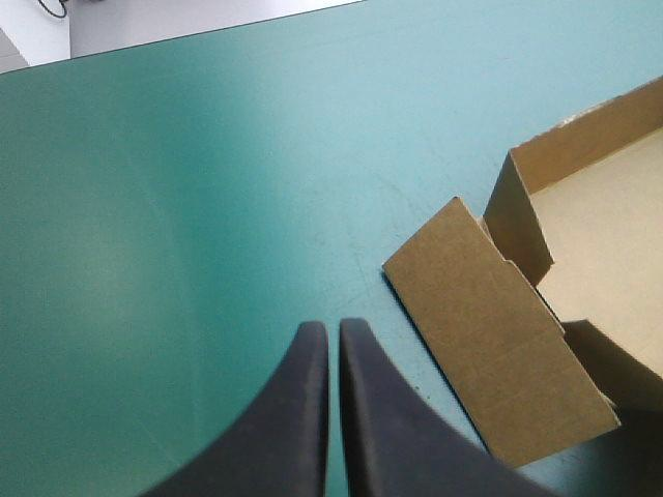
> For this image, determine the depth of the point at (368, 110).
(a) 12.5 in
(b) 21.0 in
(b)
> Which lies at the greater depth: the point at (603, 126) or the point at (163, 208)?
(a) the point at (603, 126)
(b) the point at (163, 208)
(b)
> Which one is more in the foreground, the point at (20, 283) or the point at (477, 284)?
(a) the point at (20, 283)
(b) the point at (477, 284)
(b)
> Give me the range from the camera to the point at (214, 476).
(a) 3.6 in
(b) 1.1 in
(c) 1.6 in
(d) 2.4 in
(d)
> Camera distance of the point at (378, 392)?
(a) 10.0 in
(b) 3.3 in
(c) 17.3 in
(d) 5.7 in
(b)
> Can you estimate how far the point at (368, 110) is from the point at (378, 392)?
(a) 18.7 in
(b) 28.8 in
(a)
